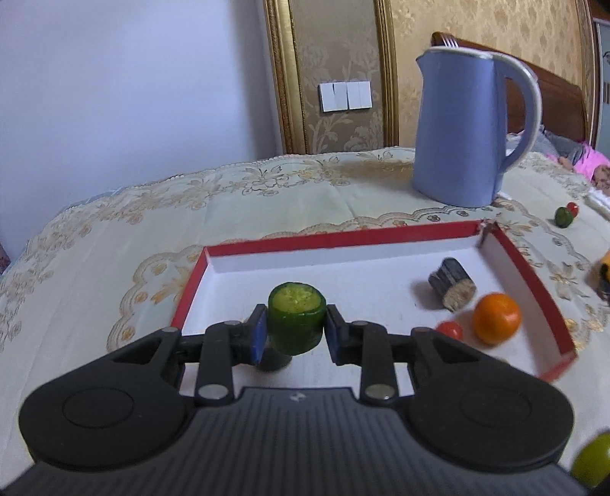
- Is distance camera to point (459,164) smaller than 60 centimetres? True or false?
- True
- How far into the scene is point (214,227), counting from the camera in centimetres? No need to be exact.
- About 38 centimetres
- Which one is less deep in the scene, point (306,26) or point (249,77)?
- Point (306,26)
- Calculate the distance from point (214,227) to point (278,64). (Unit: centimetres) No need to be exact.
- About 56 centimetres
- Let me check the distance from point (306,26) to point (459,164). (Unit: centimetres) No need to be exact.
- About 63 centimetres
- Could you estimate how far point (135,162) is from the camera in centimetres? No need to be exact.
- About 78 centimetres
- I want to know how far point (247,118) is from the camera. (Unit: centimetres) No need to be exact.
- About 83 centimetres
